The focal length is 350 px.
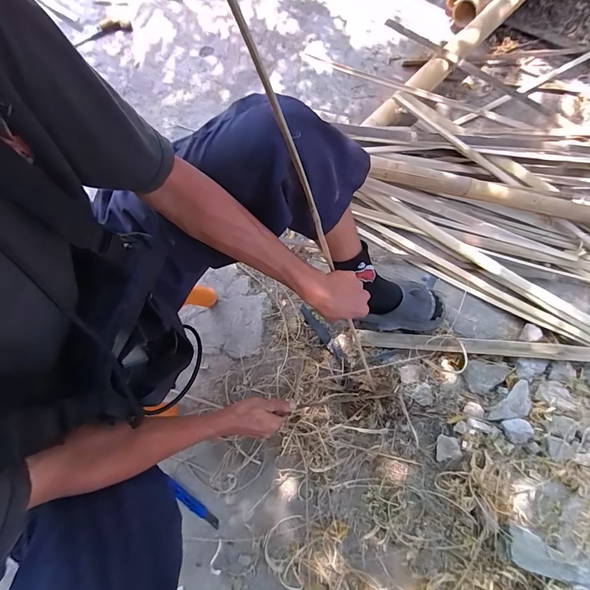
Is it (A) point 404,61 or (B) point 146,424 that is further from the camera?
(A) point 404,61

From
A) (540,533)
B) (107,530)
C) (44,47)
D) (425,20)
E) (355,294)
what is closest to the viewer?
(44,47)

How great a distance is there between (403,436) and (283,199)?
0.625 m

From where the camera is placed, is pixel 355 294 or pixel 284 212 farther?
pixel 355 294

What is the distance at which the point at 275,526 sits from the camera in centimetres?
78.8

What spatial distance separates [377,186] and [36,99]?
803mm

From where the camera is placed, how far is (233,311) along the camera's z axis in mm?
894

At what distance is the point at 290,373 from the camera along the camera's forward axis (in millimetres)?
866

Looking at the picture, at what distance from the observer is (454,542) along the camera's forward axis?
76.2 cm

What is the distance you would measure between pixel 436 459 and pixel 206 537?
54.3 centimetres

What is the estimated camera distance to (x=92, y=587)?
36.9cm

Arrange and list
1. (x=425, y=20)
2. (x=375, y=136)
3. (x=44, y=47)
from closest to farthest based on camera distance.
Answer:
(x=44, y=47) → (x=375, y=136) → (x=425, y=20)

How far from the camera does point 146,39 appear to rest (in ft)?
3.835

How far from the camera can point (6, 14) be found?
0.253 meters

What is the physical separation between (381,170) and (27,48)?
0.748 m

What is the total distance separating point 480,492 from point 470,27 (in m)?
1.272

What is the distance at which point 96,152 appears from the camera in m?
0.345

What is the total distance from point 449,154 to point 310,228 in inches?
23.07

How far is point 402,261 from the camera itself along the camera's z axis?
943 mm

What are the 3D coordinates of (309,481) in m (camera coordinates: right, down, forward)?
(0.033, 0.427, 0.805)

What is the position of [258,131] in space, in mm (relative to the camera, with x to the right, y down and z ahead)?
(-45, -204, 439)

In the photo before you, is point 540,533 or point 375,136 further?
point 375,136

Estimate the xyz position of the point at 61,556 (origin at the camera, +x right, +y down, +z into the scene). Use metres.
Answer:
(-0.252, 0.282, 0.379)
